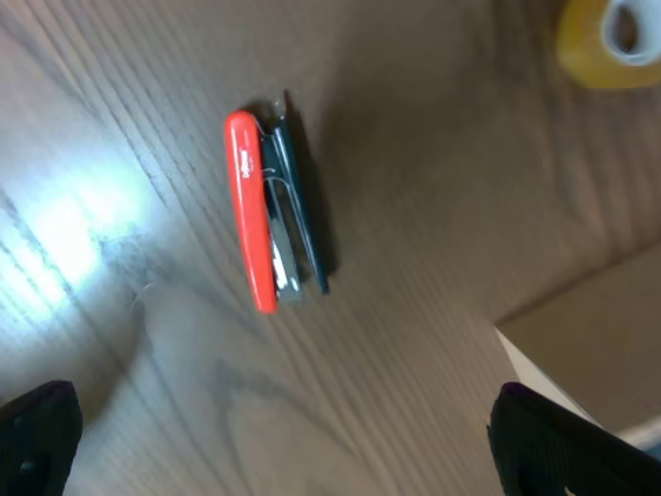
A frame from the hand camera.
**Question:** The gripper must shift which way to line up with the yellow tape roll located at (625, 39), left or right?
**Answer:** From what I can see, right.

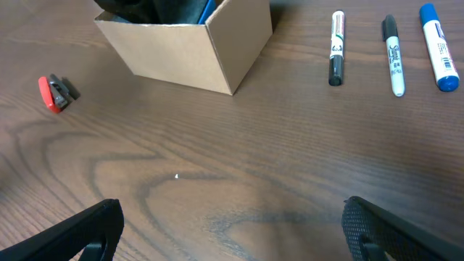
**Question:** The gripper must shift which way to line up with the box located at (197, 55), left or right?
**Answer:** From what I can see, left.

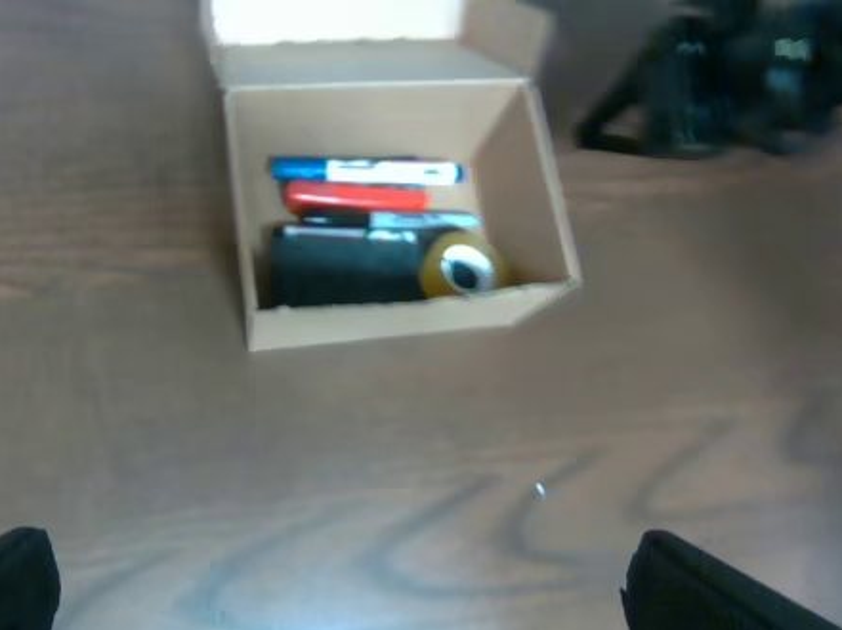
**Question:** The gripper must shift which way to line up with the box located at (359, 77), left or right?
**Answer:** From what I can see, right.

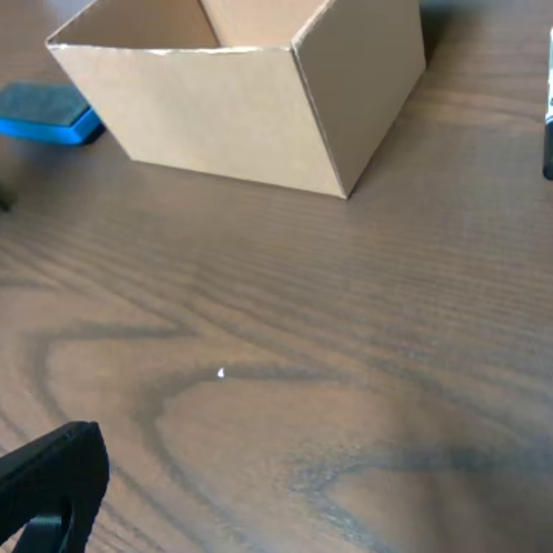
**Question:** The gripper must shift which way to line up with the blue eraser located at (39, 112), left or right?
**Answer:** From what I can see, left.

